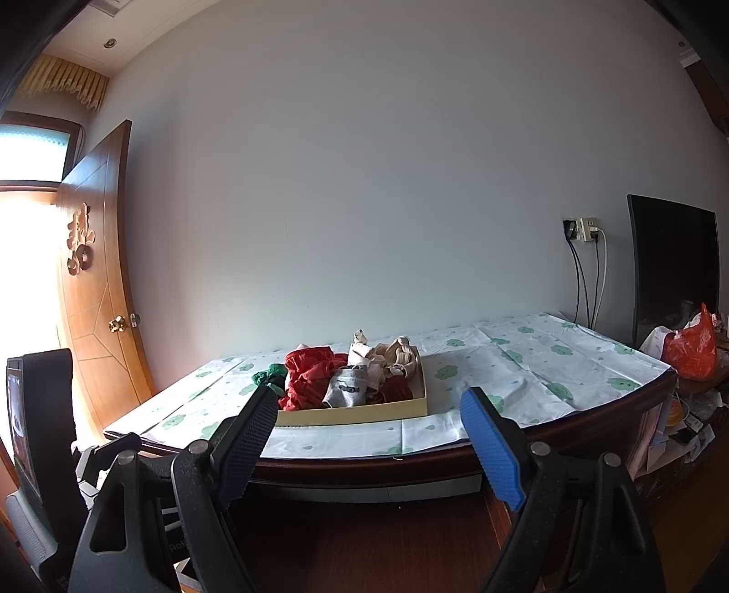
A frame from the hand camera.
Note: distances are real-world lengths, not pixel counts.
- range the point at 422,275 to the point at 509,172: 0.467 m
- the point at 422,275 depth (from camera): 0.841 m
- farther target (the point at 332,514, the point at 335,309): The point at 335,309
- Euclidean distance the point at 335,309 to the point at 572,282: 0.836 m
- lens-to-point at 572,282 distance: 0.792 m
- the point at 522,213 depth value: 0.773 m
